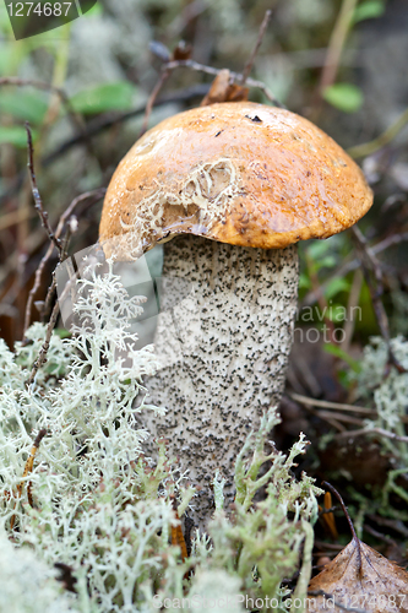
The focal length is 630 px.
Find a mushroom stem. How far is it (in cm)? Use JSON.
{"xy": [219, 353], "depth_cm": 17.7}
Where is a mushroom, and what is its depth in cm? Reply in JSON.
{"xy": [226, 271], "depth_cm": 17.5}
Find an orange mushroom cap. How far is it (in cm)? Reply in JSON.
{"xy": [232, 180], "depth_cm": 15.9}
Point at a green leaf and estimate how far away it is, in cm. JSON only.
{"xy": [104, 98], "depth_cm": 26.0}
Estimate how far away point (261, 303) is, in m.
0.178
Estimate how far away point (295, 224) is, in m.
0.158
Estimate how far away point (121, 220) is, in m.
0.170
